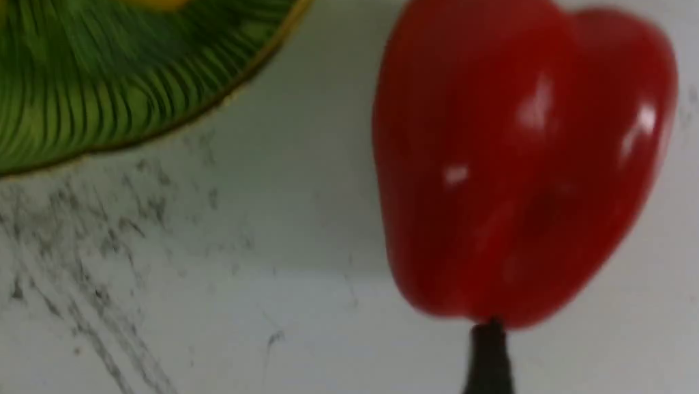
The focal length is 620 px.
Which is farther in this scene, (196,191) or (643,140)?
(196,191)

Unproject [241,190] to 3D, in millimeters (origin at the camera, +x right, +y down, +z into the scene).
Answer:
(-39, -2, 225)

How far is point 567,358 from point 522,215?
0.090m

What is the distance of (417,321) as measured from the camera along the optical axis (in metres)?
0.219

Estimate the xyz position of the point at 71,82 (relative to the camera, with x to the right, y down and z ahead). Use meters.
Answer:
(-0.095, -0.039, 0.221)

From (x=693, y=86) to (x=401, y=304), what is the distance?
12.2 centimetres

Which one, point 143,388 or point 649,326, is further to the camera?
point 143,388

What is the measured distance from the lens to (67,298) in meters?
0.237

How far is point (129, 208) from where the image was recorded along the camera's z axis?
23.2 cm

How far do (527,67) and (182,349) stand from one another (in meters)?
0.162

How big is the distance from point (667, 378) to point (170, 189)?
7.39 inches

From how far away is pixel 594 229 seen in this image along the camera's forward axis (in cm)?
14.7

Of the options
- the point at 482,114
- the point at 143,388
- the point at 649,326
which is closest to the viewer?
the point at 482,114

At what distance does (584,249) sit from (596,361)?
0.272ft

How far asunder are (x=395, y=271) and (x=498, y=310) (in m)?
0.030

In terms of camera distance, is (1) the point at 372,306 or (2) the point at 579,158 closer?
(2) the point at 579,158

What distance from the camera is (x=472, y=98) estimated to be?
0.144m

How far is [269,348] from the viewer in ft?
0.745

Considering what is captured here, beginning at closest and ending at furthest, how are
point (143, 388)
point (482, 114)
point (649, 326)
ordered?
point (482, 114) < point (649, 326) < point (143, 388)

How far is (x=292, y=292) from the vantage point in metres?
0.225

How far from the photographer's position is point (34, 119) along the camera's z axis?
21.7 centimetres

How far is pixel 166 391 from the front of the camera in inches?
9.20

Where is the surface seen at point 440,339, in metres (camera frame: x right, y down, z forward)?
(0.032, 0.051, 0.218)
